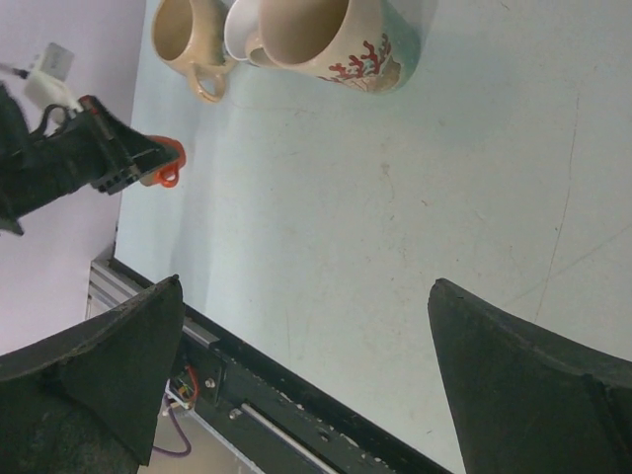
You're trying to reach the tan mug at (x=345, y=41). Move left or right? right
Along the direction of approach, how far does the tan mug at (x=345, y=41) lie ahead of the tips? around 9.2 inches
